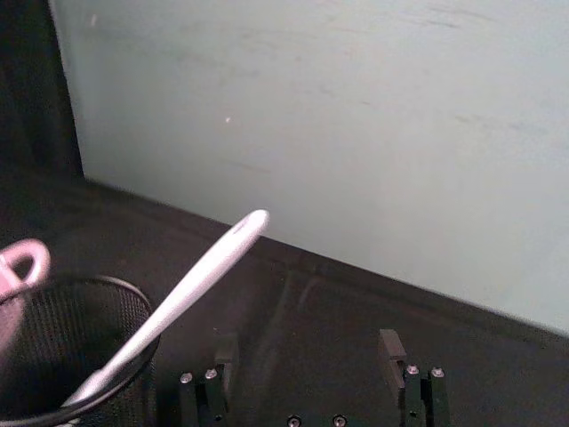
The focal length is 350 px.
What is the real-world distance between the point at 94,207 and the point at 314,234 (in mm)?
460

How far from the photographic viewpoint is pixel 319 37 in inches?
23.59

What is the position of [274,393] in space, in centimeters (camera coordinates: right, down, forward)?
(-0.8, 14.3, 27.6)

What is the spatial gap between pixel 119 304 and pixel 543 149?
0.65 meters

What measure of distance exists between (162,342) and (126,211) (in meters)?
0.20

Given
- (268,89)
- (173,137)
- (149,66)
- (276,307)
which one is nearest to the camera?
(276,307)

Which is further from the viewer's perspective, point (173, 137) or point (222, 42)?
point (173, 137)

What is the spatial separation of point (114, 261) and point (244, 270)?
0.451ft

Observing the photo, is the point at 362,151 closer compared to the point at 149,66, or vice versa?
the point at 362,151

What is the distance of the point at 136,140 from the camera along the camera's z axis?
82.8 centimetres

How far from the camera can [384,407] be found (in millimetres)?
276

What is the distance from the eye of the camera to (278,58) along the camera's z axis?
2.089 ft

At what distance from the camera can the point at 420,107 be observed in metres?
0.59

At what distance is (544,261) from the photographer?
637 millimetres

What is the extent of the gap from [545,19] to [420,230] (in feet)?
1.25

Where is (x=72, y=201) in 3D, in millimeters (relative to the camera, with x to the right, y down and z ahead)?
(-270, -16, 443)

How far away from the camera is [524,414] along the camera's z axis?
0.938 feet

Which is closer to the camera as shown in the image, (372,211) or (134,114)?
(372,211)

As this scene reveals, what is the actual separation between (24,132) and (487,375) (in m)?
0.99

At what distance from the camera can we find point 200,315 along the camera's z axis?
1.077 feet

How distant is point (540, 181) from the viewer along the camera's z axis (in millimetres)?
583

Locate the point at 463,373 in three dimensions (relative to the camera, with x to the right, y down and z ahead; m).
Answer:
(0.160, 0.142, 0.308)

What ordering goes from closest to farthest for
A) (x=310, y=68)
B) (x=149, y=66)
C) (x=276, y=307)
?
(x=276, y=307) → (x=310, y=68) → (x=149, y=66)
